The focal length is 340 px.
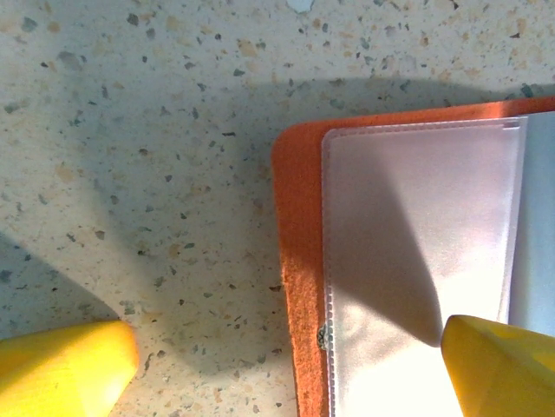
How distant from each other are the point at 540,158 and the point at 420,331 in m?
0.065

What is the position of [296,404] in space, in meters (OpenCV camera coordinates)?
(0.006, 0.061, 0.104)

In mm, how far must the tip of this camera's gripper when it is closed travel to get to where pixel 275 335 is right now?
6

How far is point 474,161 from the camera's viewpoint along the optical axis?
0.098 meters

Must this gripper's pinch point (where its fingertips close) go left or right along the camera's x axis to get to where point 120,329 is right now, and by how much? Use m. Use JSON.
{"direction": "left", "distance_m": 0.043}

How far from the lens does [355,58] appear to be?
3.47 inches

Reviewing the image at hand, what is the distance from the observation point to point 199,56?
0.081m

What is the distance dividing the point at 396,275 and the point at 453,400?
0.176 feet

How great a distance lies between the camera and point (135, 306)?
89 millimetres

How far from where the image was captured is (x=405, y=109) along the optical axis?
0.306 ft

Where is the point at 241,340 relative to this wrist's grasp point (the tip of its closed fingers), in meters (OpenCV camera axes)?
(-0.012, 0.004, 0.004)

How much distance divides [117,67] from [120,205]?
33 millimetres

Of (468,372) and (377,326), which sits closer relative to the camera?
(468,372)

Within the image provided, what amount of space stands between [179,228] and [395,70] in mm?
71

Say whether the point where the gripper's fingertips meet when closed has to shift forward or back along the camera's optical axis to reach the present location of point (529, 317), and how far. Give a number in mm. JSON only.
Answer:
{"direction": "forward", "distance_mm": 20}

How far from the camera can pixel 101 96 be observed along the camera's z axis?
7.9cm

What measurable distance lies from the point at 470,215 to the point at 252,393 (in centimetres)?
8.5

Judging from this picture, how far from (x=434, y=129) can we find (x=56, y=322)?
11.2cm

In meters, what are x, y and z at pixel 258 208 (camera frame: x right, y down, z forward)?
(-0.005, 0.000, 0.091)

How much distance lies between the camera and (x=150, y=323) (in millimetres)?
91

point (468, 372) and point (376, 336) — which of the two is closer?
point (468, 372)

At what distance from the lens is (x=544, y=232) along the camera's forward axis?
0.108m

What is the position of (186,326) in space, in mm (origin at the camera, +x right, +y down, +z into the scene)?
(-25, 33, 93)

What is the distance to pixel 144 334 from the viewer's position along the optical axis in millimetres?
91

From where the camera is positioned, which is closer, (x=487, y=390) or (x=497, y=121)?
(x=487, y=390)
